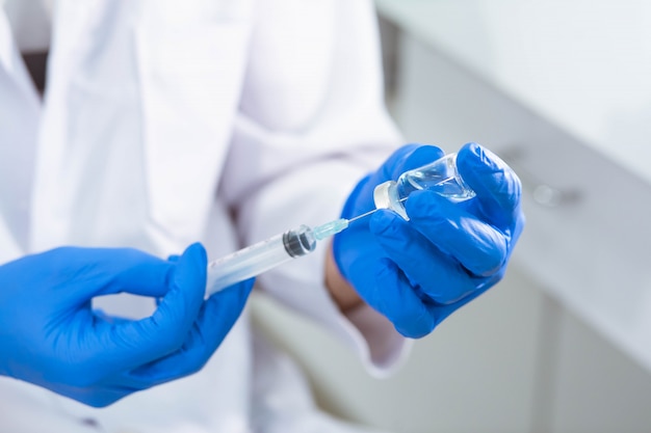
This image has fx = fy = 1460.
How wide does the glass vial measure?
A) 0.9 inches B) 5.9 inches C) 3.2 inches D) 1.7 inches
A)

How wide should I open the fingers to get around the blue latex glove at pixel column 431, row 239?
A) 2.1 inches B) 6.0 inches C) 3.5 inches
C)

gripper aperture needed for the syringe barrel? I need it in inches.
0.6 inches

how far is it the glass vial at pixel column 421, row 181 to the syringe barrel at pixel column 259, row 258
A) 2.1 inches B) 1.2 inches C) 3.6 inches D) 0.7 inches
C)

